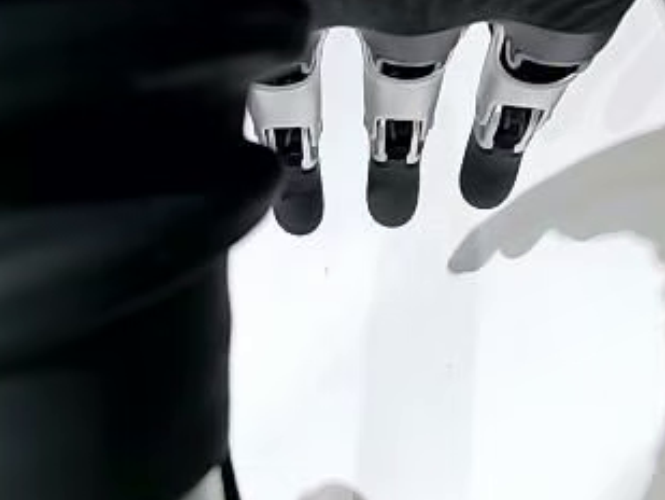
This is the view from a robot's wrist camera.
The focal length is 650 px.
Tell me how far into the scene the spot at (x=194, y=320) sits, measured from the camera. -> Approximately 6.1 centimeters
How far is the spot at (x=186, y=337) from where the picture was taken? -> Approximately 6.1 centimeters
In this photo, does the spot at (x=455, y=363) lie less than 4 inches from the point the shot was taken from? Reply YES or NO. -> NO
